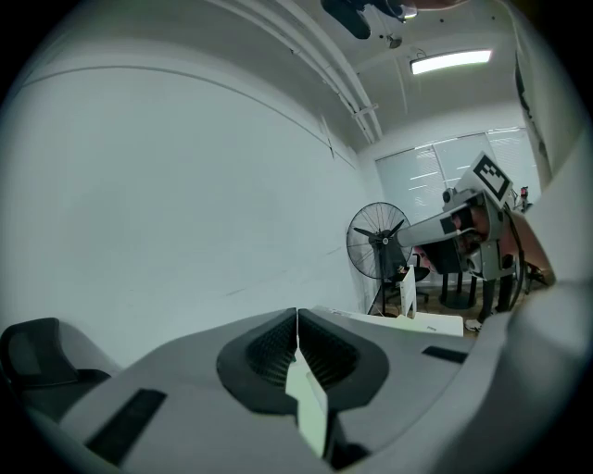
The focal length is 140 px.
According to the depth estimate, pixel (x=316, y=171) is 1.08 metres from the camera.
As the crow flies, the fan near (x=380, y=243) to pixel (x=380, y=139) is 2.17 metres.
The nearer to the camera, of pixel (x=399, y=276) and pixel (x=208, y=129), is pixel (x=208, y=129).
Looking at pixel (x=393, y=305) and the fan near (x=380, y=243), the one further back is pixel (x=393, y=305).
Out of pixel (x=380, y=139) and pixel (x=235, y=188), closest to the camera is pixel (x=235, y=188).
